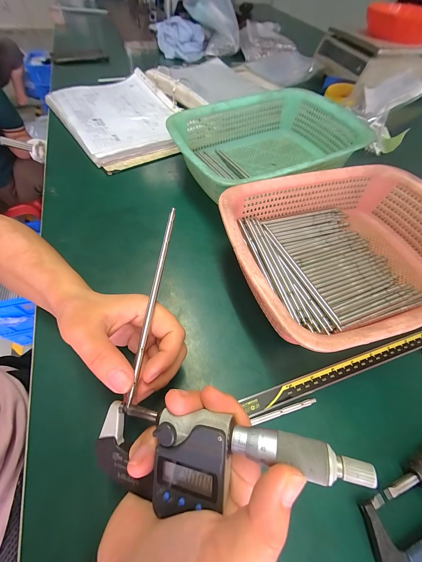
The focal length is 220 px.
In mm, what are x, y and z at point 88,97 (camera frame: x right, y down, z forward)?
(-269, -404, 495)

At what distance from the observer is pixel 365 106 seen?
50.2 cm

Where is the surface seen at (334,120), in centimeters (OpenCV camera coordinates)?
(21.6, -28.1, 39.3)

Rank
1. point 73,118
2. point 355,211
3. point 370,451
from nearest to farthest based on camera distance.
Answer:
point 370,451 → point 355,211 → point 73,118

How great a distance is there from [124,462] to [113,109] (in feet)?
1.962

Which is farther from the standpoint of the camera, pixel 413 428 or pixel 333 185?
pixel 333 185

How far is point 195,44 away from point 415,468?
1.126m

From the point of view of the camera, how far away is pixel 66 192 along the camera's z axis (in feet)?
1.204

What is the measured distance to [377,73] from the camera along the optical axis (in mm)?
526

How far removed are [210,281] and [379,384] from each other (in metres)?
0.218

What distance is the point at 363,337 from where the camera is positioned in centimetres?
18.3

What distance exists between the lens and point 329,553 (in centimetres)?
17.2

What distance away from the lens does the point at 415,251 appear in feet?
1.060

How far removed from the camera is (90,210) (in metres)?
0.354

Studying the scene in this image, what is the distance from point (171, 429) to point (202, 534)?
4.5 cm

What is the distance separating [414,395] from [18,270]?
0.418 m

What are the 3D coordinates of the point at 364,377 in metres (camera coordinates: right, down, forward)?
(0.162, 0.102, 0.237)

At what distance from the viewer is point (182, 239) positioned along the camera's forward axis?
13.47 inches

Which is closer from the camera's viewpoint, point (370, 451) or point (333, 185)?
point (370, 451)

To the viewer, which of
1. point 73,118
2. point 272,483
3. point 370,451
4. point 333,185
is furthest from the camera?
point 73,118

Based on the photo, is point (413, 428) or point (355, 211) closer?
point (413, 428)

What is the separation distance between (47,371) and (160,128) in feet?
1.555

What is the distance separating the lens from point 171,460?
126 millimetres
